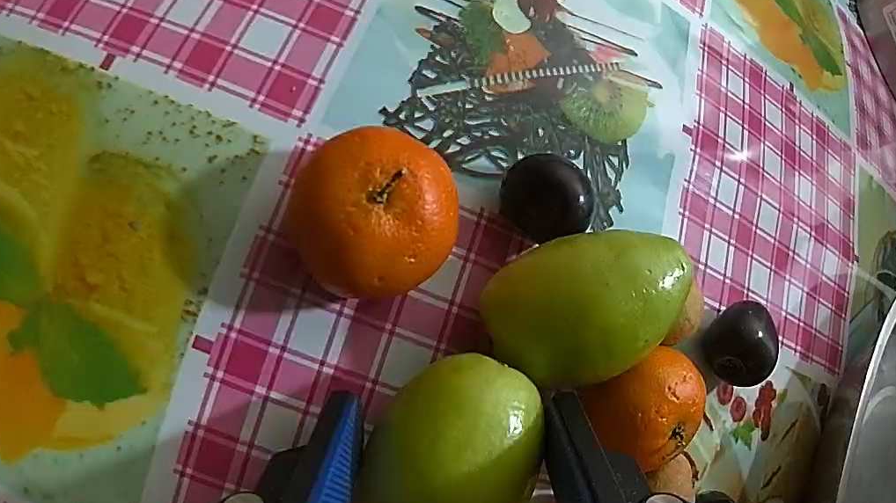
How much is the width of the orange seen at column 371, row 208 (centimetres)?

3.8 cm wide.

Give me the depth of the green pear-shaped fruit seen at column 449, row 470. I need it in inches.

It's about 3.9 in away.

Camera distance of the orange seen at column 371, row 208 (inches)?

Approximately 4.4 in.

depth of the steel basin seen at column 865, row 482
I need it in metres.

Roughly 0.206 m from the viewpoint.

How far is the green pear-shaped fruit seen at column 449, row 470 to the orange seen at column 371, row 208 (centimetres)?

I get 5.5 cm.

